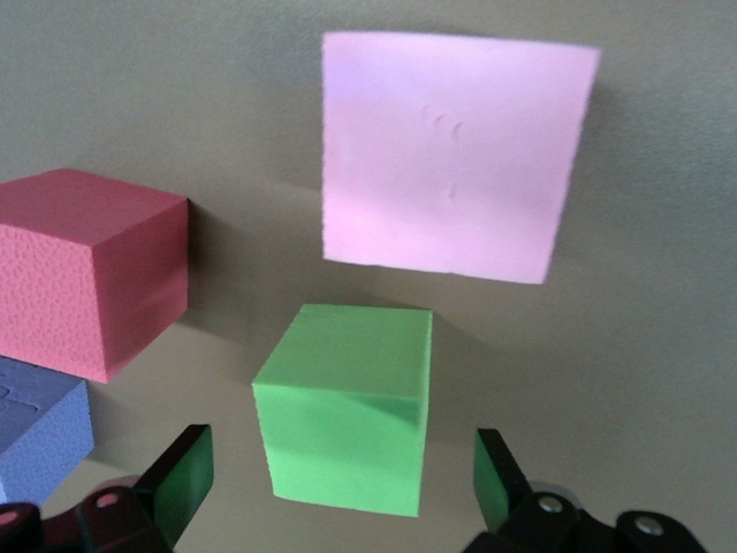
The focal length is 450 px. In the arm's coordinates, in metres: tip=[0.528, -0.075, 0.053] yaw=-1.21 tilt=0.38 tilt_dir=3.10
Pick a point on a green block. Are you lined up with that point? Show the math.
Green block: pixel (346, 421)
Going straight down, the gripper lands at: (344, 450)
Offset right in the image ≈ 0.001 m
Offset up in the image ≈ 0.015 m
Image right, in the arm's axes = (cos(yaw), sin(yaw)) = (cos(-1.21), sin(-1.21)) = (0.353, -0.936)
Image up, in the arm's axes = (-sin(yaw), cos(yaw)) = (0.936, 0.353)
Move = offset right × image right + offset up × image up = 0.001 × (0.353, -0.936) + 0.015 × (0.936, 0.353) = (0.014, 0.004) m
Target = tip + move = (0.528, -0.075) + (0.014, 0.004) = (0.542, -0.071) m
Distance to move = √(0.014² + 0.004²) = 0.015 m
Lined up (within 0.02 m)? 0.015 < 0.02, so yes
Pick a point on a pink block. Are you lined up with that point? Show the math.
Pink block: pixel (454, 161)
Going straight down, the gripper lands at: (344, 450)
Offset right in the image ≈ 0.033 m
Offset up in the image ≈ 0.105 m
Image right, in the arm's axes = (cos(yaw), sin(yaw)) = (cos(-1.21), sin(-1.21)) = (0.353, -0.936)
Image up, in the arm's axes = (-sin(yaw), cos(yaw)) = (0.936, 0.353)
Move = offset right × image right + offset up × image up = 0.033 × (0.353, -0.936) + 0.105 × (0.936, 0.353) = (0.110, 0.006) m
Target = tip + move = (0.528, -0.075) + (0.110, 0.006) = (0.638, -0.069) m
Distance to move = √(0.110² + 0.006²) = 0.110 m
Lined up (within 0.02 m)? 0.110 ≥ 0.02, so no
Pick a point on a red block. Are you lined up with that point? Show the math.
Red block: pixel (86, 272)
Going straight down, the gripper lands at: (344, 450)
Offset right in the image ≈ -0.086 m
Offset up in the image ≈ 0.068 m
Image right, in the arm's axes = (cos(yaw), sin(yaw)) = (cos(-1.21), sin(-1.21)) = (0.353, -0.936)
Image up, in the arm's axes = (-sin(yaw), cos(yaw)) = (0.936, 0.353)
Move = offset right × image right + offset up × image up = -0.086 × (0.353, -0.936) + 0.068 × (0.936, 0.353) = (0.033, 0.104) m
Target = tip + move = (0.528, -0.075) + (0.033, 0.104) = (0.561, 0.029) m
Distance to move = √(0.033² + 0.104²) = 0.109 m
Lined up (within 0.02 m)? 0.109 ≥ 0.02, so no
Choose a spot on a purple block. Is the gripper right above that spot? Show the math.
Purple block: pixel (35, 427)
Going straight down, the gripper lands at: (344, 450)
Offset right in the image ≈ -0.172 m
Offset up in the image ≈ -0.038 m, ignoring height (the point only appears above the landing spot because of the viewpoint)
Image right, in the arm's axes = (cos(yaw), sin(yaw)) = (cos(-1.21), sin(-1.21)) = (0.353, -0.936)
Image up, in the arm's axes = (-sin(yaw), cos(yaw)) = (0.936, 0.353)
Move = offset right × image right + offset up × image up = -0.172 × (0.353, -0.936) + (-0.038) × (0.936, 0.353) = (-0.096, 0.148) m
Target = tip + move = (0.528, -0.075) + (-0.096, 0.148) = (0.432, 0.073) m
Distance to move = √((-0.096)² + 0.148²) = 0.176 m
Lined up (within 0.02 m)? 0.176 ≥ 0.02, so no
